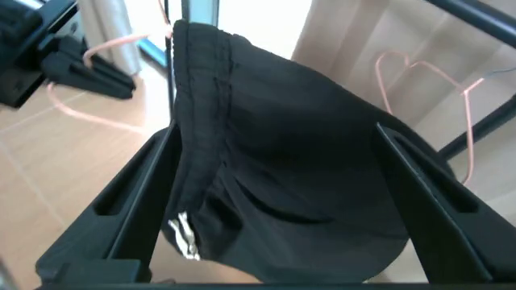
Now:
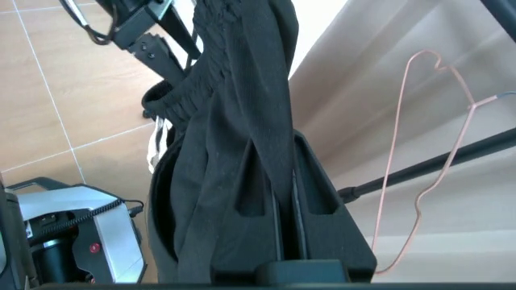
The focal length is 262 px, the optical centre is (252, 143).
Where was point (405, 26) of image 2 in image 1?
[366, 36]
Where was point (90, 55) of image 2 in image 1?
[77, 150]
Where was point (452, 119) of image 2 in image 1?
[442, 102]
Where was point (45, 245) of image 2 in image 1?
out of view
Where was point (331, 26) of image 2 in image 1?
[298, 55]
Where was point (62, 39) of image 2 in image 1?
[45, 144]
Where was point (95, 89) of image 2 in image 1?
[90, 181]
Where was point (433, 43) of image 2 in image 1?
[397, 43]
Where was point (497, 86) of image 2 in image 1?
[469, 62]
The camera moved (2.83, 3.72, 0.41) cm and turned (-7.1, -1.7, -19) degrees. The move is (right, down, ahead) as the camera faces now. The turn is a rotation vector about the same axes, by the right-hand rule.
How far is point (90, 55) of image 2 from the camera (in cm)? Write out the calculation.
Match in image 1: (77, 150)
Lens distortion: small
Corrected for the turn = (77, 150) rotated by (7.1, 1.7, 19) degrees = (97, 62)
Disparity in x = 97 - 90 = 7 px, too small to triangulate
Depth by eye ≈ 134.9 cm
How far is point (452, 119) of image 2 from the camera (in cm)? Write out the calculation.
Match in image 1: (442, 102)
Lens distortion: too large to triangulate
Depth by eye ≈ 54.5 cm
